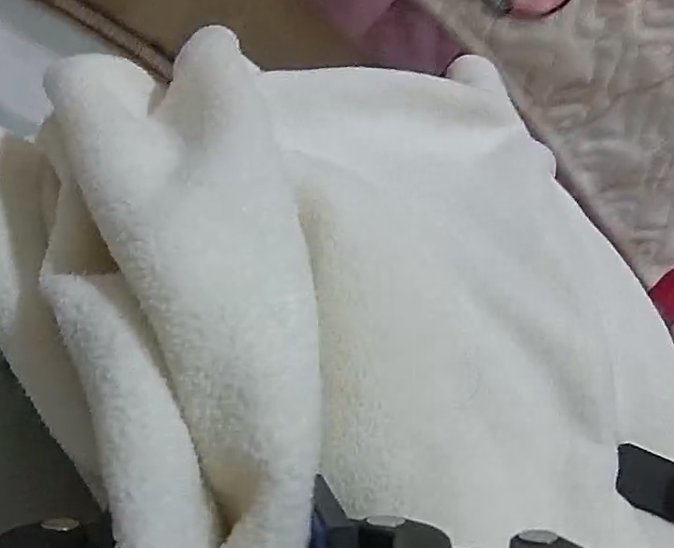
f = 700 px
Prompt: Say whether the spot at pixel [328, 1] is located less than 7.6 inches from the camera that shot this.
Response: No

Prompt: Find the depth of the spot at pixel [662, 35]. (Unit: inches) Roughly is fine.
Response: 17 inches

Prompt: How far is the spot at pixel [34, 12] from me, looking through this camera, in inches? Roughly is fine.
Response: 14 inches

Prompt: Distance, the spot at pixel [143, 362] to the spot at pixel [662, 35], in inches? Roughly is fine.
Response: 18 inches

